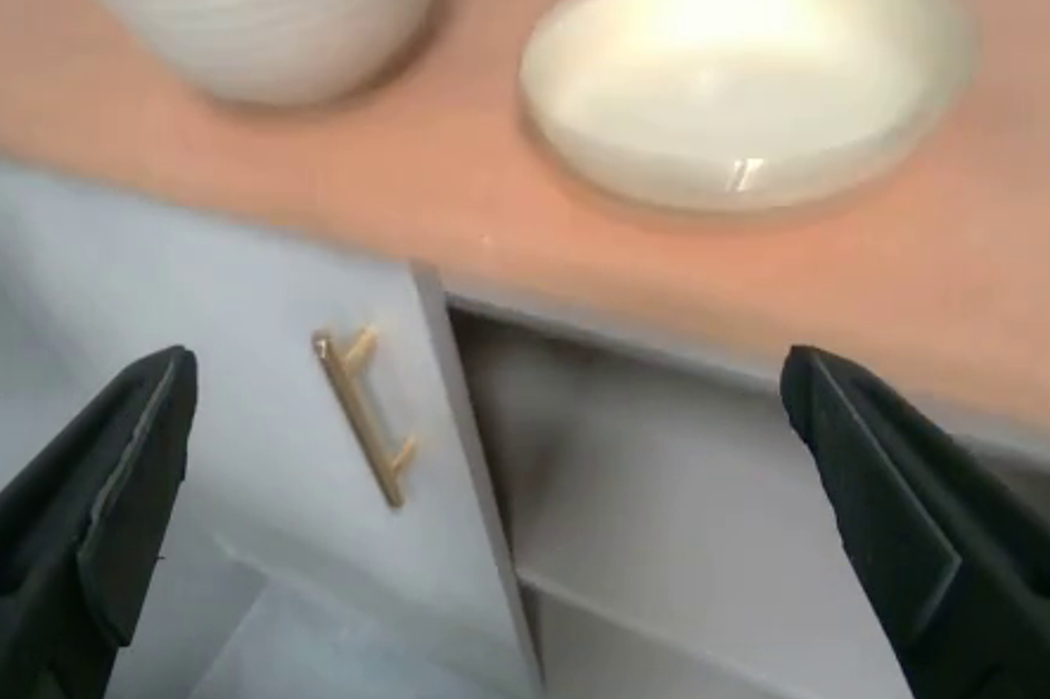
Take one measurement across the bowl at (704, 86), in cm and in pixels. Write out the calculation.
Actual span: about 14.2 cm
Opposite edges: (522, 86), (965, 86)
Apparent span = 965 - 522 = 443 px
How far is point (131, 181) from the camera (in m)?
0.364
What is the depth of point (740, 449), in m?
0.615
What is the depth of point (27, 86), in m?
0.430
